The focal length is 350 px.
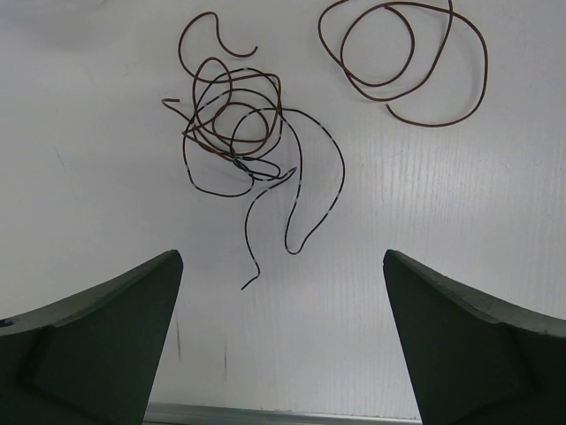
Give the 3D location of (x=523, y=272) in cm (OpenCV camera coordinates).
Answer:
(18.0, 4.1, 25.8)

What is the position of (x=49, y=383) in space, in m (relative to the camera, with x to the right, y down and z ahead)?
(-0.046, 0.033, 0.068)

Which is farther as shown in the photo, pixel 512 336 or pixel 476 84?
pixel 476 84

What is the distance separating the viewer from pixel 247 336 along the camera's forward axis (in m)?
0.290

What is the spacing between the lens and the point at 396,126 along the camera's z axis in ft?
0.820

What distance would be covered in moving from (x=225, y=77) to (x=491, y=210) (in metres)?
0.220

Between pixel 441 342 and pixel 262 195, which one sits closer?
pixel 441 342

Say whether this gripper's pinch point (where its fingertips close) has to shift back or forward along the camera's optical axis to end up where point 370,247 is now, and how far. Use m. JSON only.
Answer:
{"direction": "forward", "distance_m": 0.117}

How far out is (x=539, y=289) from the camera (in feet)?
0.851

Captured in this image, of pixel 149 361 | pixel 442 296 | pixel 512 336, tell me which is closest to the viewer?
pixel 512 336

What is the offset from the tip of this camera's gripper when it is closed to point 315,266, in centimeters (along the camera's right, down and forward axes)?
(2.6, 2.1, 12.4)

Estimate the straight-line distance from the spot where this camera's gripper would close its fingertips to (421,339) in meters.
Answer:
0.064

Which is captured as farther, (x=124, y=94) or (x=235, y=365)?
(x=235, y=365)

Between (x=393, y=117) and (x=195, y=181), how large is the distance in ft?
0.513

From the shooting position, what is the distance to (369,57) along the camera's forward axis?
0.244 metres

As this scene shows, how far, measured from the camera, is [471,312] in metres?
0.082

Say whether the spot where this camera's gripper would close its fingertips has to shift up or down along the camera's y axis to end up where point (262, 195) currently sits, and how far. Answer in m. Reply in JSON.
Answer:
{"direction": "up", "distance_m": 0.035}

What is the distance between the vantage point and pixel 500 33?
0.765 ft

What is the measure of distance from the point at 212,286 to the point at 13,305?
0.188 m

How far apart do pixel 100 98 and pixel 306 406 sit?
0.304 m

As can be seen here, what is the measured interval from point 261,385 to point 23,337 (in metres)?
0.268

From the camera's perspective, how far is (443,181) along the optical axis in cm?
25.3

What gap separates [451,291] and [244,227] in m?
0.195

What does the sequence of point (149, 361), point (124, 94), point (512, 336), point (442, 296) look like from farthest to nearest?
point (124, 94) → point (149, 361) → point (442, 296) → point (512, 336)

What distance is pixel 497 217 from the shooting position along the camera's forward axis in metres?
0.254

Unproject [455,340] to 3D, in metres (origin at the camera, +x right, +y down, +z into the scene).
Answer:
(0.044, 0.031, 0.088)

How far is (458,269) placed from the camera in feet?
0.863
